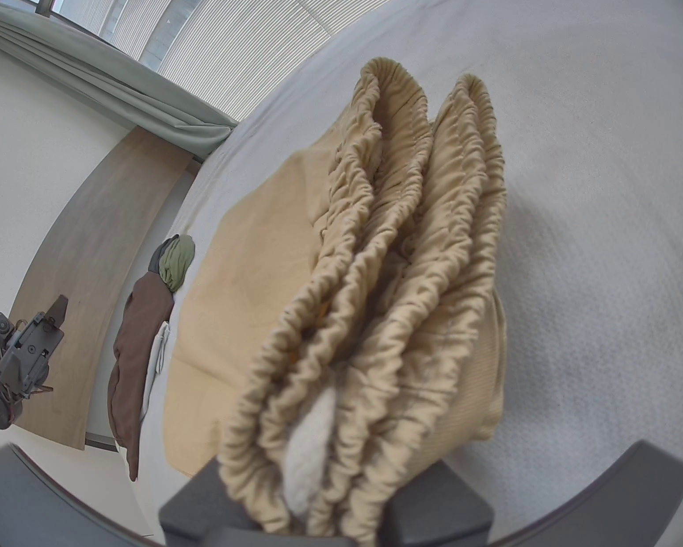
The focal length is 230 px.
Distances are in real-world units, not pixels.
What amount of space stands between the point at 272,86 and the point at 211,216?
988 mm

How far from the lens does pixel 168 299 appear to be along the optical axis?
1.183 feet

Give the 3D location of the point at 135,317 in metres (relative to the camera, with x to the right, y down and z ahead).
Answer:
(-0.419, 0.095, 0.359)

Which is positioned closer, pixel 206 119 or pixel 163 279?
pixel 163 279

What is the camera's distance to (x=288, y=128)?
1.027 feet

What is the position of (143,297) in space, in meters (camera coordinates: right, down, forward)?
(-0.424, 0.055, 0.387)

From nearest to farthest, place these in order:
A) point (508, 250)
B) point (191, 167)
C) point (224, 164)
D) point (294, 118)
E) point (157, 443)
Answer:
point (508, 250) → point (157, 443) → point (294, 118) → point (224, 164) → point (191, 167)

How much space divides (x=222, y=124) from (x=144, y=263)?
0.80 meters

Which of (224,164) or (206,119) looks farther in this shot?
(206,119)

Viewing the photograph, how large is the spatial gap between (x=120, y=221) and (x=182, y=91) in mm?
698

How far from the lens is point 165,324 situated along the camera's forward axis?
12.53 inches

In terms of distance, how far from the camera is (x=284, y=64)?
0.83m

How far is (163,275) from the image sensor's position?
0.39 m

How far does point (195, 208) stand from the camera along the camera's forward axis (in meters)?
0.53

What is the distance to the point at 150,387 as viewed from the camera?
0.952 ft

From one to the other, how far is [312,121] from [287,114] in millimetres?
154

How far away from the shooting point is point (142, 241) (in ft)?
2.56

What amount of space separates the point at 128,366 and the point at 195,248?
26.6 centimetres

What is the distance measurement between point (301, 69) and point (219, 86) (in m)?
0.56

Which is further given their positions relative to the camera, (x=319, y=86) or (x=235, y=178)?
(x=235, y=178)

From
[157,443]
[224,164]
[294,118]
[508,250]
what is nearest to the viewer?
[508,250]

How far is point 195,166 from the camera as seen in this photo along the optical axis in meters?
1.10

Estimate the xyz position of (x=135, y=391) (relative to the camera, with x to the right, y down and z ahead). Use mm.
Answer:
(-352, 210, 280)
